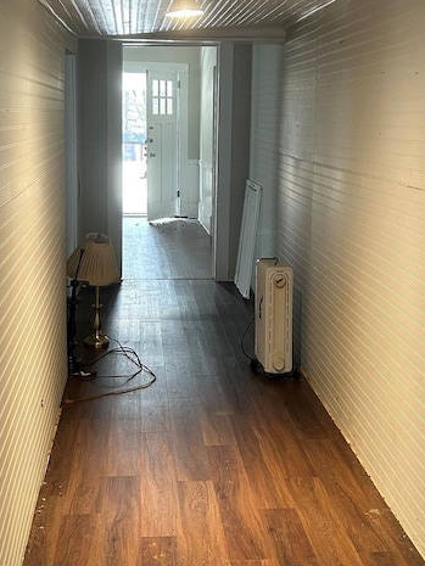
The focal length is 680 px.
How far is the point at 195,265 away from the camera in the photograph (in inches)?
277

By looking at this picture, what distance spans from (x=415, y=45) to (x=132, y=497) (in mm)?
2193

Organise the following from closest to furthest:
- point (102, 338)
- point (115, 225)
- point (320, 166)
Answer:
point (320, 166)
point (102, 338)
point (115, 225)

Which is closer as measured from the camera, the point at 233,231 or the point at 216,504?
the point at 216,504

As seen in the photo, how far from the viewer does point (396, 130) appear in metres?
2.73

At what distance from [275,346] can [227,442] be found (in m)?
0.92

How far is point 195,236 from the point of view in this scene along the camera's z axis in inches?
337

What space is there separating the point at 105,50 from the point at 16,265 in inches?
169

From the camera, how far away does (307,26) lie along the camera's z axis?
4168 millimetres

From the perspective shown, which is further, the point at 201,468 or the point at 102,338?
the point at 102,338

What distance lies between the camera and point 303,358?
4.47m

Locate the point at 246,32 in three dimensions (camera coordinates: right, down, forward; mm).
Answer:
(249, -1827, 4767)

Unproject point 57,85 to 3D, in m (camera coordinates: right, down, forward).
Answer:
(-0.86, -1.10, 3.65)

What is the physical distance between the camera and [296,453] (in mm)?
3432

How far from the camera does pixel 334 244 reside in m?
3.68

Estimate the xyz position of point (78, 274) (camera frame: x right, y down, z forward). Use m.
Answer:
(-0.93, -0.06, 4.68)

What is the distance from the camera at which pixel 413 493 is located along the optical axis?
8.91ft

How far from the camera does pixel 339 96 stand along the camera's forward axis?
138 inches

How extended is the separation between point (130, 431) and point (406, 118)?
208 cm

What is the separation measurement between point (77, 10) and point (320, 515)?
9.08ft

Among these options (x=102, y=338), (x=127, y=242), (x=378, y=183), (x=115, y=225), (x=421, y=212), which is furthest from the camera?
(x=127, y=242)

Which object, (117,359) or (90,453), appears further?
(117,359)

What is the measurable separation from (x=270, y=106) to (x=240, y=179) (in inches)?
40.8
